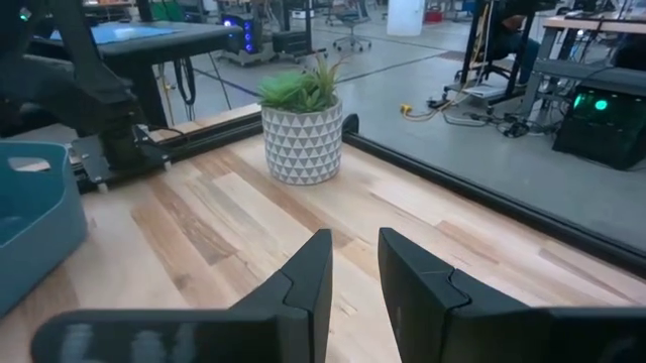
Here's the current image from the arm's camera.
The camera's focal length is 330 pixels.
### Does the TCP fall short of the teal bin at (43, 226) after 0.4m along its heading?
no

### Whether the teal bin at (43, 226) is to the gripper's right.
no

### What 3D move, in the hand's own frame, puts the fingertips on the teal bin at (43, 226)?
left: 0.325m, down: 0.117m, forward: 0.226m

